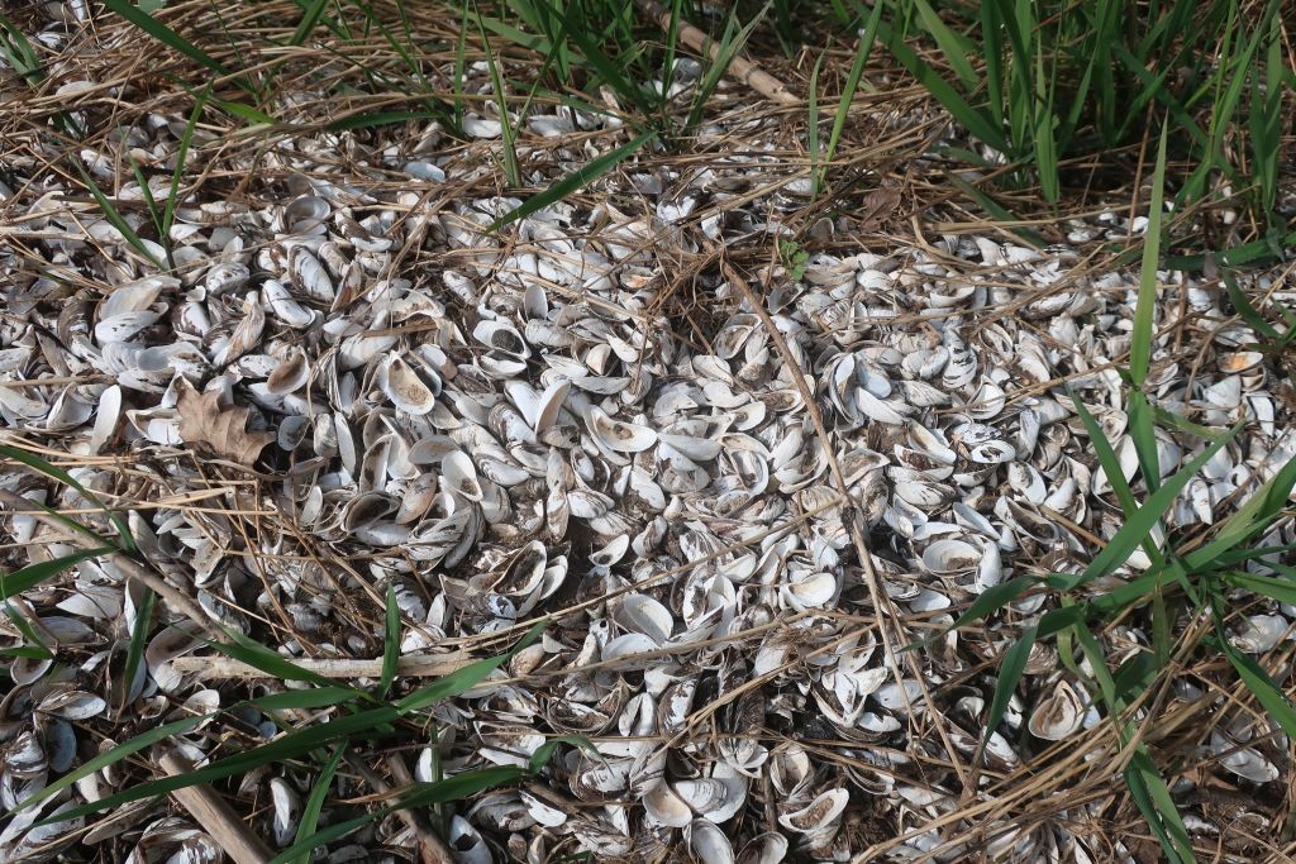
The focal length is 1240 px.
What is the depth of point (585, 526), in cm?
64.0
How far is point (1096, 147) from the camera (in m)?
0.762
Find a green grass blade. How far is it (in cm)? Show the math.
Position in the image: (1148, 275)
Endpoints: (1135, 386), (1165, 129)
Span in pixels = sqrt((1165 - 1135)^2 + (386 - 129)^2) = 259 px
Actual span: about 12.4 cm
Depth = focal length * actual span / span in pixels = 1240 * 12.4 / 259 = 59.4 cm
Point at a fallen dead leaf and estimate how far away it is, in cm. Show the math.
Position in the image: (218, 426)
Endpoints: (180, 400), (260, 453)
Span in pixels = sqrt((260 - 180)^2 + (453 - 400)^2) = 96 px
Actual span: about 4.8 cm
Depth = focal length * actual span / span in pixels = 1240 * 4.8 / 96 = 62.0 cm
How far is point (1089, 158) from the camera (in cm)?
75.6
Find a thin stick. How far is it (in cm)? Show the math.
Position in the image: (852, 525)
Endpoints: (723, 253), (965, 793)
Span in pixels = sqrt((965 - 723)^2 + (793 - 253)^2) = 592 px
Actual span: about 29.3 cm
Depth = focal length * actual span / span in pixels = 1240 * 29.3 / 592 = 61.4 cm
